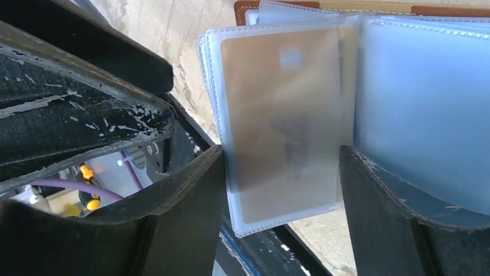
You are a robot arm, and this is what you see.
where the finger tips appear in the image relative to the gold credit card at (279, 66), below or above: below
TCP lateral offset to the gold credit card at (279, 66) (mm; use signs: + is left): 2
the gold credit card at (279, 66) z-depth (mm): 128
